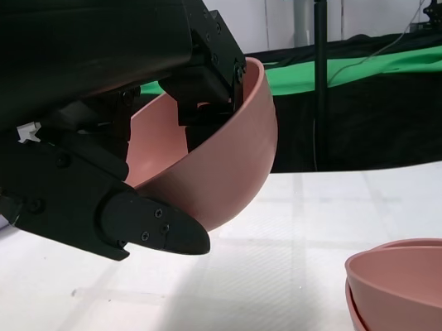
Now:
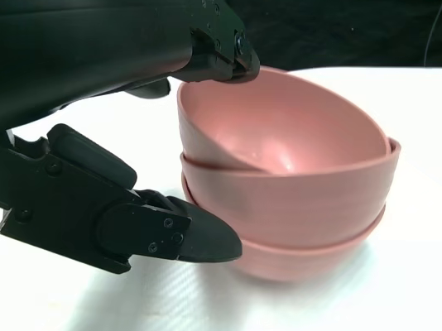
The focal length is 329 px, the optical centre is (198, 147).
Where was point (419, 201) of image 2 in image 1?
out of view
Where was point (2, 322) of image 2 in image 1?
out of view
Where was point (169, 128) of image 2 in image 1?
[290, 231]
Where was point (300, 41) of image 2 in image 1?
[409, 131]
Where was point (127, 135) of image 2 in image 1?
[247, 237]
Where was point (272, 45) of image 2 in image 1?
[377, 136]
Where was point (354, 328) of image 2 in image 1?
out of view
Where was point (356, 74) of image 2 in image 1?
out of view
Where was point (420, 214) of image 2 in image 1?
out of view
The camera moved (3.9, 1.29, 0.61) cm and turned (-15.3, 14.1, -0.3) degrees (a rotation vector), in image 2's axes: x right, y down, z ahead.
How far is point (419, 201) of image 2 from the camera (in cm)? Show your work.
Match in image 1: out of view, so can't triangulate
Estimated depth ~ 25.8 cm
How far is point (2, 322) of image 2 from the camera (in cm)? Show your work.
Match in image 1: out of view, so can't triangulate
Estimated depth ~ 18.0 cm
